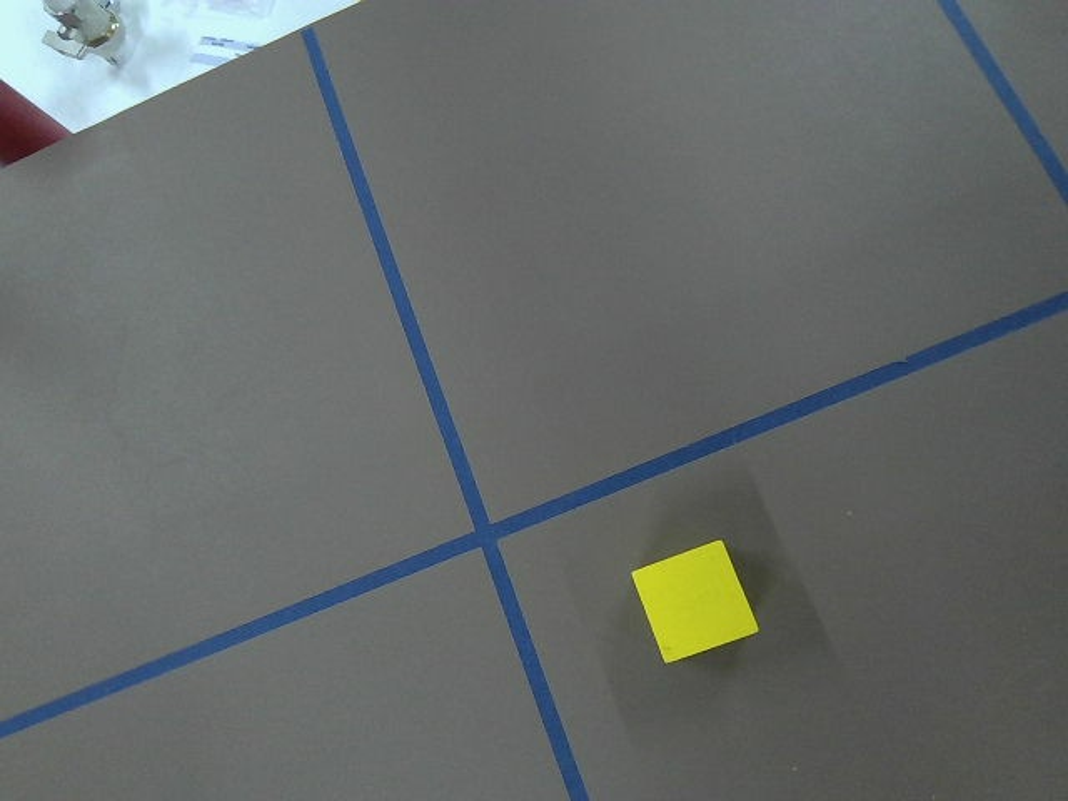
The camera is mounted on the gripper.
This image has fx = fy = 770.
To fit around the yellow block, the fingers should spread 49 mm.
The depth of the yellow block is 399 mm.
